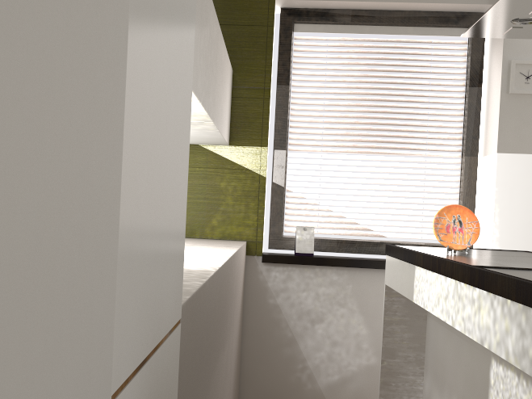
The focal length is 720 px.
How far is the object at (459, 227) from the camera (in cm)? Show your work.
Endpoints: (433, 227), (480, 227)
True size: about 18.1 cm
Apparent size = 480 - 433 = 47 px
Distance = focal length * true size / apparent size = 720 * 18.1 / 47 = 277.3 cm
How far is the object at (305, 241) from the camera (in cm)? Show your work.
Endpoints: (305, 226), (304, 255)
True size: about 16.9 cm
Apparent size = sqrt((305 - 304)^2 + (255 - 226)^2) = 29 px
Distance = focal length * true size / apparent size = 720 * 16.9 / 29 = 419.6 cm
